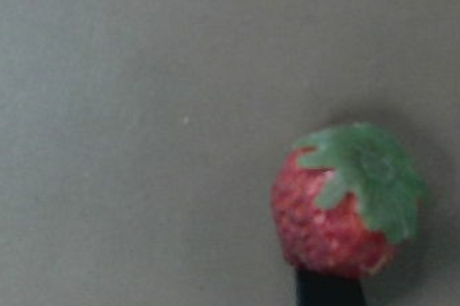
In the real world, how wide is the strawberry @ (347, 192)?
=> 3.1 cm
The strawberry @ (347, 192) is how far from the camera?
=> 12.9 cm
